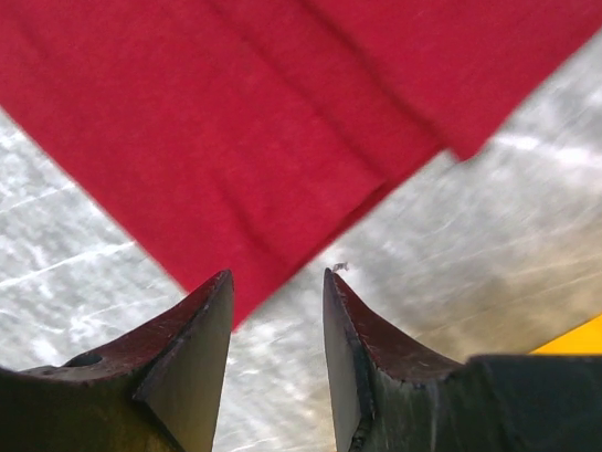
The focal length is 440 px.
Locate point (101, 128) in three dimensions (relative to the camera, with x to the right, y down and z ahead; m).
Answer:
(-0.103, -0.050, 0.220)

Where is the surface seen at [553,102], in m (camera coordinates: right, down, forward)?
(0.115, -0.056, 0.199)

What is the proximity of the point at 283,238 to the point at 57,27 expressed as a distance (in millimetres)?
152

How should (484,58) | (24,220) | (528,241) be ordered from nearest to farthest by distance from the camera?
(484,58) < (528,241) < (24,220)

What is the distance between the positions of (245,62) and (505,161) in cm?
13.2

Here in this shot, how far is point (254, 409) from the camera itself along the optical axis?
0.258 metres

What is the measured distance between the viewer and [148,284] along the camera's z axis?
0.800ft

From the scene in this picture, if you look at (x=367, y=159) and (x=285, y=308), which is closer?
(x=367, y=159)

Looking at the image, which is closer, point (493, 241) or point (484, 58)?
point (484, 58)

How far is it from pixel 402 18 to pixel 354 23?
0.022 meters

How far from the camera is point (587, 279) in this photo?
21.8cm

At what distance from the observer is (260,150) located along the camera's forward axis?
0.708 ft

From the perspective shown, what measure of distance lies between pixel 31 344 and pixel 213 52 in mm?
208

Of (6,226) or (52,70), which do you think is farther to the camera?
(6,226)

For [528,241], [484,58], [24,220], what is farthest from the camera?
[24,220]

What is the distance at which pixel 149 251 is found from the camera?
0.772 ft

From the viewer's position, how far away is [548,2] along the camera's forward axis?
0.188 m

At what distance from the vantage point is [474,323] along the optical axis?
230 mm

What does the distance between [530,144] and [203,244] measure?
169 mm

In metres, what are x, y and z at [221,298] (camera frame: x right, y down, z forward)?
(-0.023, 0.021, 0.126)

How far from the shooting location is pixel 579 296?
221 mm

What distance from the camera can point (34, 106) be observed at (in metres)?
0.221
